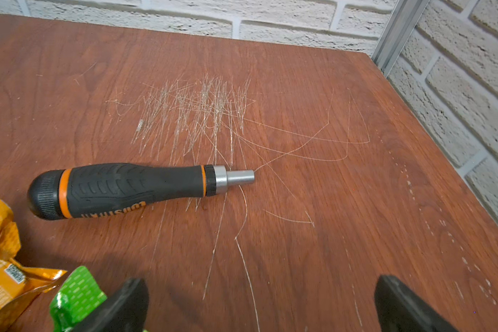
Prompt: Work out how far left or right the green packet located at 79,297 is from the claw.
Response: 9.8 centimeters to the left, approximately.

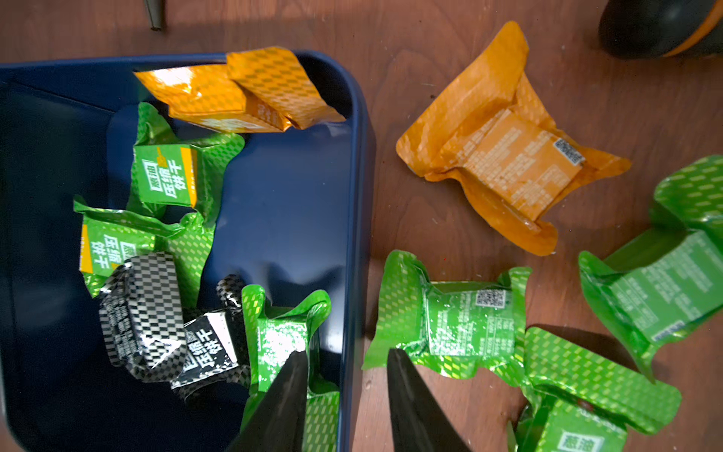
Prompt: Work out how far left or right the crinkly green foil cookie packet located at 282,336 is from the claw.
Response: 3.8 centimeters to the left, approximately.

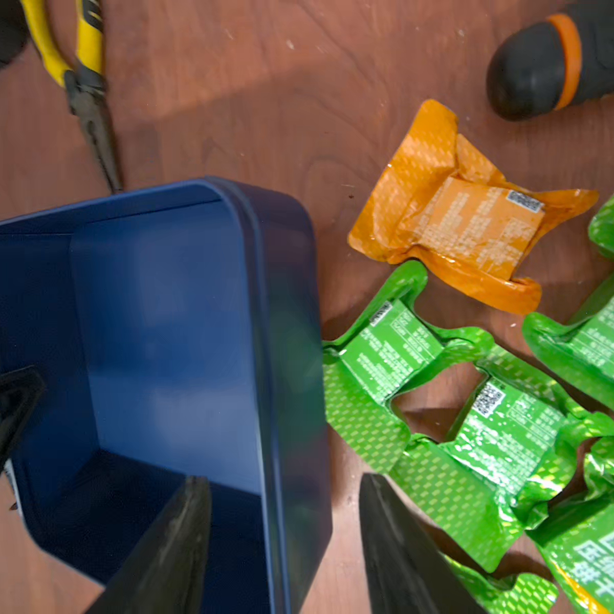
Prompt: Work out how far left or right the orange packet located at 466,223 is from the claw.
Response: 7.7 centimeters to the right, approximately.

